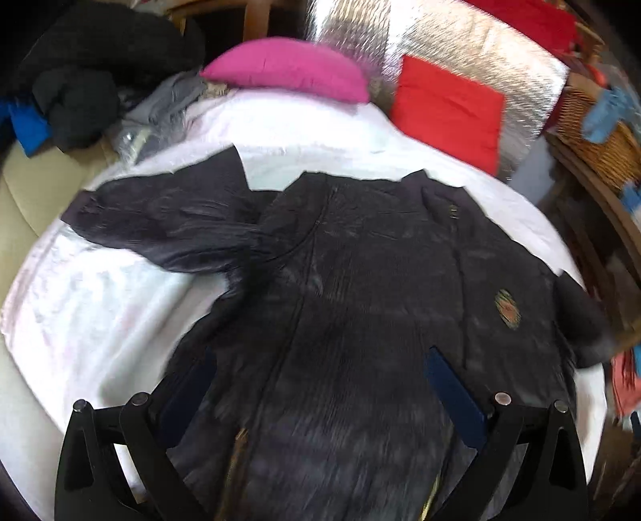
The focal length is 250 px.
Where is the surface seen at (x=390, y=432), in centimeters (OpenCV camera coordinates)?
(5.6, 12.3, 15.9)

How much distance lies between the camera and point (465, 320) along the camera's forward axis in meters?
0.227

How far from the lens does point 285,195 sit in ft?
0.939

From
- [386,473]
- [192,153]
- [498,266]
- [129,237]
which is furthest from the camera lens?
[192,153]

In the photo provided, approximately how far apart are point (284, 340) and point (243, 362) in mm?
38

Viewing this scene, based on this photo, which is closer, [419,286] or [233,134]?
[419,286]

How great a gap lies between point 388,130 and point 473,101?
41.9 cm

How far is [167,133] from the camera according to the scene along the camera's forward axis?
1.359 feet

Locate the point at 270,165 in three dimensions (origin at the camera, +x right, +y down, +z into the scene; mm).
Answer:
(-80, -179, 367)

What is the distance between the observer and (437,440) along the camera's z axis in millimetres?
154

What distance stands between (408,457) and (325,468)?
0.066m

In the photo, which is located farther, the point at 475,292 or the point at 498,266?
the point at 498,266

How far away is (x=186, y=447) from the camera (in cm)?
13.2

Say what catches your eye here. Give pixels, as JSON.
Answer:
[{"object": "white sheet", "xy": [100, 320]}]

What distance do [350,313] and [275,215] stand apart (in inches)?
5.13

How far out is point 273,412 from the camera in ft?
0.524

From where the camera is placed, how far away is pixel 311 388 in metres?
0.174

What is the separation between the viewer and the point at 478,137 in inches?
22.87
